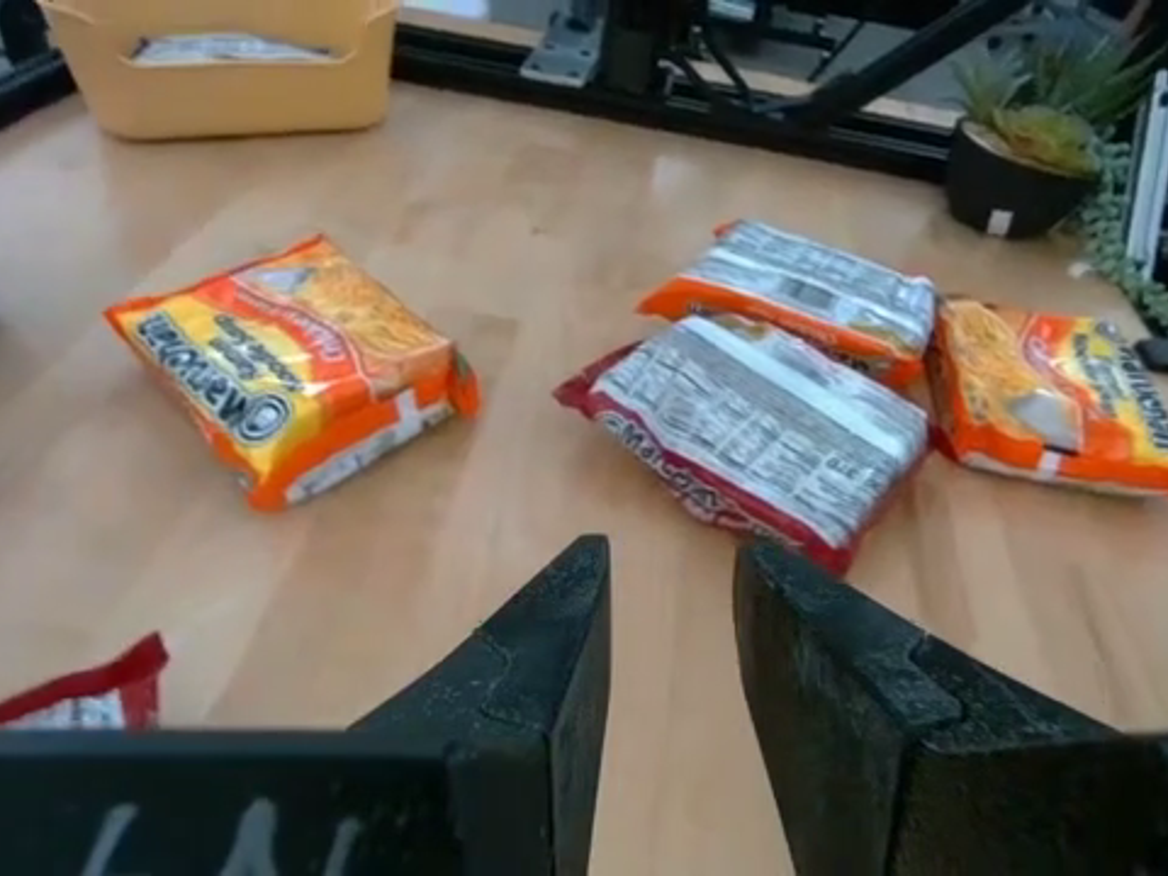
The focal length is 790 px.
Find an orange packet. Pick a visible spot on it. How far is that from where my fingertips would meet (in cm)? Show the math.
Where the fingertips would meet: pixel (678, 583), depth ≈ 11.0 cm
Orange packet: pixel (775, 278), depth ≈ 40.0 cm
Forward = object depth - fingertip depth = 40.0 - 11.0 = 29.0 cm
Right of the fingertips ≈ 7.6 cm
Down from the fingertips ≈ -10.4 cm
Distance = √(forward² + right² + down²) = √(29.0² + 7.6² + (-10.4)²) = 31.7 cm
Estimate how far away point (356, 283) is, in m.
0.358
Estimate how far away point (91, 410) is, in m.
0.321
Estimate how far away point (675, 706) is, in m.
0.260
